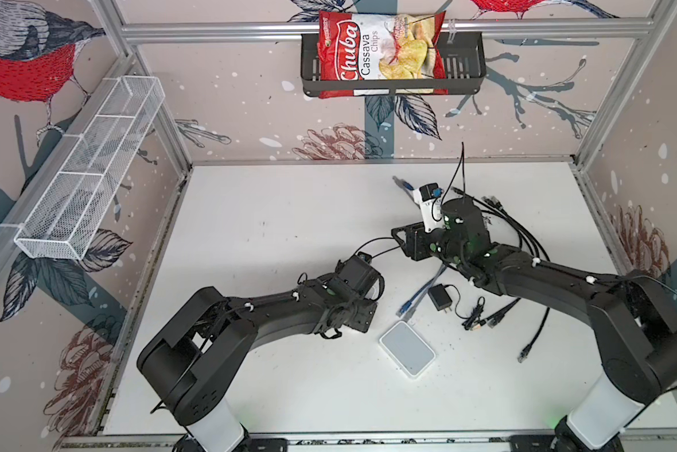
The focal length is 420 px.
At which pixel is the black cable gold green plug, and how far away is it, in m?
(487, 200), 1.142 m
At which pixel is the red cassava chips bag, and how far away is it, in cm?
(351, 45), 90.7 cm
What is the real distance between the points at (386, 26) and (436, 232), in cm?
44.6
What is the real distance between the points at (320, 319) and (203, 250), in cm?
54.2
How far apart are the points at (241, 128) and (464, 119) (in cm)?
64.2
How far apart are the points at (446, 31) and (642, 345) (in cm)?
71.8
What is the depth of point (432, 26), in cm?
89.1
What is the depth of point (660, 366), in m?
0.47
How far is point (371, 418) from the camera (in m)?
0.80
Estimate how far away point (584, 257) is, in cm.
103.0
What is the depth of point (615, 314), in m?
0.48
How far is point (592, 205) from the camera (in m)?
1.18
